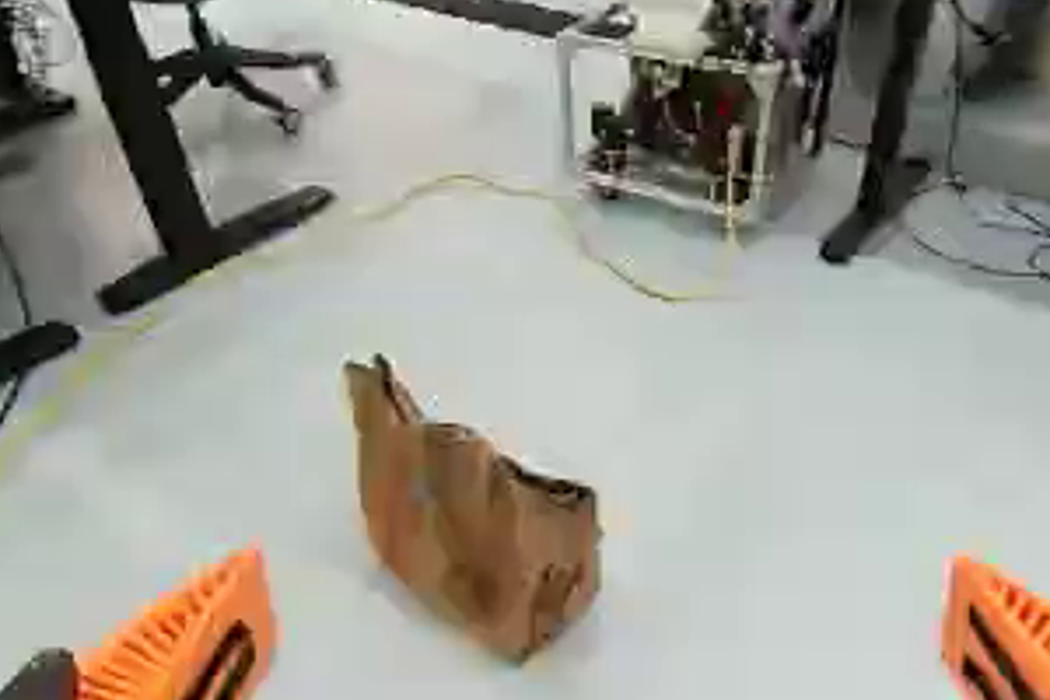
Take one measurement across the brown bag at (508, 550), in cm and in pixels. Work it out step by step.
Actual size: about 36.8 cm
Endpoints: (355, 453), (591, 603)
Size in the image = sqrt((591 - 355)^2 + (603 - 453)^2) = 280 px
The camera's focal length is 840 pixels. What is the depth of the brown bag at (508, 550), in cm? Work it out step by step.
Distance = focal length * actual size / size in the image = 840 * 36.8 / 280 = 110.4 cm
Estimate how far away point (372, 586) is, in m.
1.200
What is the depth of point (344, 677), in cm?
109.6
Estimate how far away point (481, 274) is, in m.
1.814
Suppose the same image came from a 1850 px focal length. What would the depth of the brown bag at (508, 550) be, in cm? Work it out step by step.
Distance = focal length * actual size / size in the image = 1850 * 36.8 / 280 = 243.1 cm
